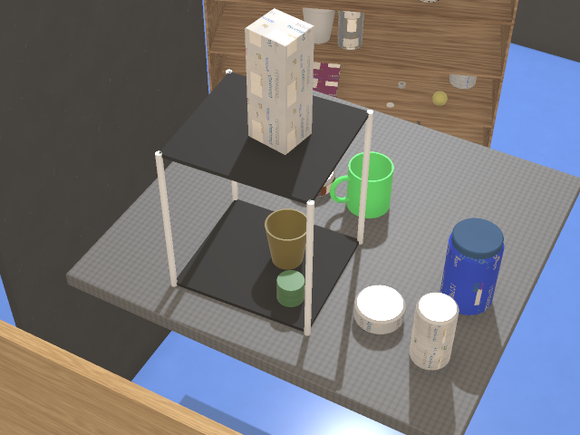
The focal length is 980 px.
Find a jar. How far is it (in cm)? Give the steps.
Location: (472, 265)
Opposite edges: (463, 314), (480, 219)
Size in pixels = √((480 − 463)² + (314 − 219)²) = 97 px
Physical size ≈ 16.8 cm
Distance from the camera = focal length × physical size / size in pixels = 980 × 16.8 / 97 = 169.7 cm
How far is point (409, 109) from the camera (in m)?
2.677
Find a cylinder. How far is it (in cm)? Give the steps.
Location: (290, 288)
Opposite edges: (290, 270), (290, 306)
Size in pixels = 306 − 270 = 36 px
Physical size ≈ 6.1 cm
Distance from the camera = focal length × physical size / size in pixels = 980 × 6.1 / 36 = 166.1 cm
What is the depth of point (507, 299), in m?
1.674
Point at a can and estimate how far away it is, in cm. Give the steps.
Location: (433, 331)
Opposite edges: (413, 327), (454, 334)
Size in pixels = √((454 − 413)² + (334 − 327)²) = 42 px
Physical size ≈ 6.4 cm
Distance from the camera = focal length × physical size / size in pixels = 980 × 6.4 / 42 = 149.3 cm
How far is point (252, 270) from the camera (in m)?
1.710
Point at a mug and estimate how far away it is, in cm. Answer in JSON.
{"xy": [374, 188], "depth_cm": 176.0}
